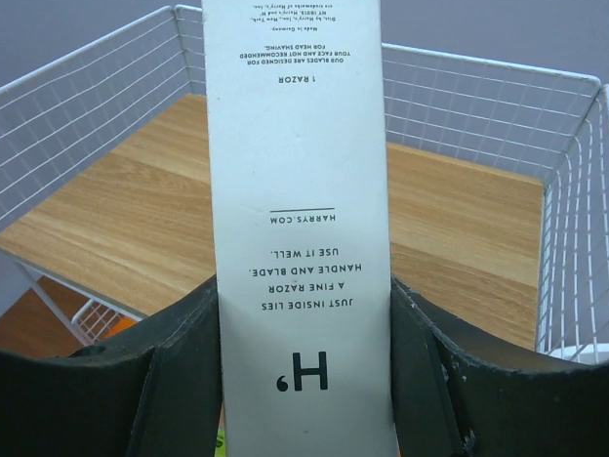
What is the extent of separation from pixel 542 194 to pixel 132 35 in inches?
11.74

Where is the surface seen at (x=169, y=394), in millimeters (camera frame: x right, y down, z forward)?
(-27, 33, 76)

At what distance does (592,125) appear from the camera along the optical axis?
20.3 centimetres

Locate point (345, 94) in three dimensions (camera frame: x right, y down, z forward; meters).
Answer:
(0.012, -0.039, 0.111)

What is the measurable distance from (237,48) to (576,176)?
19.6cm

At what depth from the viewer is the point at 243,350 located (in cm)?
11.4

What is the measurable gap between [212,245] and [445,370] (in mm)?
164

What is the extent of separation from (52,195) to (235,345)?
20.0cm

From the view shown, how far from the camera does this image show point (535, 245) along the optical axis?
0.215m

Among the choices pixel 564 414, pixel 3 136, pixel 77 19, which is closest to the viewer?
pixel 564 414

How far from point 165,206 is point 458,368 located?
20.9cm

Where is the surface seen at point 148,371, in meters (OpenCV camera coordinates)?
(-0.027, 0.025, 0.067)

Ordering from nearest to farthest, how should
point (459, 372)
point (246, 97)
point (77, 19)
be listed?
point (459, 372)
point (246, 97)
point (77, 19)

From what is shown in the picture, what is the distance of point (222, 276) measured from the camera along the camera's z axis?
4.43 inches

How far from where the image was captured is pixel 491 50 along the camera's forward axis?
0.292 meters

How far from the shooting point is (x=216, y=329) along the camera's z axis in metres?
0.113

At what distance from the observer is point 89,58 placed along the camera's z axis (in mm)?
245

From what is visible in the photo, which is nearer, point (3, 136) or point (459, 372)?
point (459, 372)

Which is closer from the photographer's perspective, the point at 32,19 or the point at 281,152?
the point at 281,152

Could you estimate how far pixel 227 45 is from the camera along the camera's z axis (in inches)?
4.33

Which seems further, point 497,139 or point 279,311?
point 497,139

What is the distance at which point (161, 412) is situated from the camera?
2.85 inches
